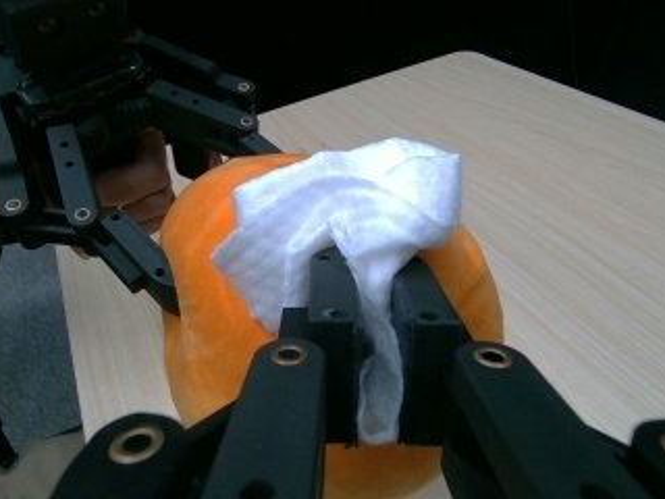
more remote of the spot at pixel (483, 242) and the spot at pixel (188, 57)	The spot at pixel (483, 242)
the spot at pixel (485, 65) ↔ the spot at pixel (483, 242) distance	37 cm
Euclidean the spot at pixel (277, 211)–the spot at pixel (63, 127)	13 cm
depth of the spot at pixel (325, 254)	9 cm
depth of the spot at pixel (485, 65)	62 cm
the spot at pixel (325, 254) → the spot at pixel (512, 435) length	5 cm
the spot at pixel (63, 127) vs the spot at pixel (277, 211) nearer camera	The spot at pixel (277, 211)
